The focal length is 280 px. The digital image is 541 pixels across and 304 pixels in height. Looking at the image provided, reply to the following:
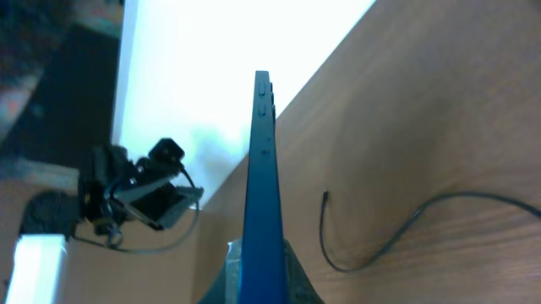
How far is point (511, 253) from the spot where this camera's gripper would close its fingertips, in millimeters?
247

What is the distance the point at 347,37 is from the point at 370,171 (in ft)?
0.910

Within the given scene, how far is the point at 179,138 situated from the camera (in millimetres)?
790

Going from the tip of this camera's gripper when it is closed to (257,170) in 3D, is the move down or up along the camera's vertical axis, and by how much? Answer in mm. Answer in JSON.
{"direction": "up", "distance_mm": 28}

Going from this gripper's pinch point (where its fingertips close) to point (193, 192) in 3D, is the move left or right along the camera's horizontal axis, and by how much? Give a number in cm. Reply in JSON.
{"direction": "left", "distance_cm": 10.7}

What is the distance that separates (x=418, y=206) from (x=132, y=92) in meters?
0.624

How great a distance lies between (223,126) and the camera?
750 millimetres

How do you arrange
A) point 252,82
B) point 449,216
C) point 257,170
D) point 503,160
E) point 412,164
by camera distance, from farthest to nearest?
point 252,82, point 412,164, point 449,216, point 503,160, point 257,170

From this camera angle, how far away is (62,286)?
1.262 ft

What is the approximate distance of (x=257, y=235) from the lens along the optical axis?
0.074 meters

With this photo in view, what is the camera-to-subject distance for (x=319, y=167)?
50.0 cm

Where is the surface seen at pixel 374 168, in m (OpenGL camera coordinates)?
(0.147, -0.024, -0.381)

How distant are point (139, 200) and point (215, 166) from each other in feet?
1.787

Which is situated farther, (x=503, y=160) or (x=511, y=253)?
(x=503, y=160)

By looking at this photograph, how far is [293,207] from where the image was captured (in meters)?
0.541

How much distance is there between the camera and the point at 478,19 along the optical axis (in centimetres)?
29.8

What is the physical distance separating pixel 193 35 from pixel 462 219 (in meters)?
0.510

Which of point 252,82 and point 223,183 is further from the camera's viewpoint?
point 223,183

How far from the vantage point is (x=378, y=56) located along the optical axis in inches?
16.86

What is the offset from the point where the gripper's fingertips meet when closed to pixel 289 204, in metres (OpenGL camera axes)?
(0.044, -0.075, -0.466)

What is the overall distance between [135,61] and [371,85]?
0.468m

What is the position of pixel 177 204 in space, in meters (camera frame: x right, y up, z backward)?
(-0.133, -0.079, -0.403)

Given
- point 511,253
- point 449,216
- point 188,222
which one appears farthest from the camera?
point 188,222

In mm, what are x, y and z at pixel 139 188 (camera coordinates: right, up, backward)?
(-167, -49, -356)

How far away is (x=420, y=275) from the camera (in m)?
0.288

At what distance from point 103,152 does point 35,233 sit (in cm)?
14.4

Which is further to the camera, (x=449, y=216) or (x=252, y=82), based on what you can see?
(x=252, y=82)
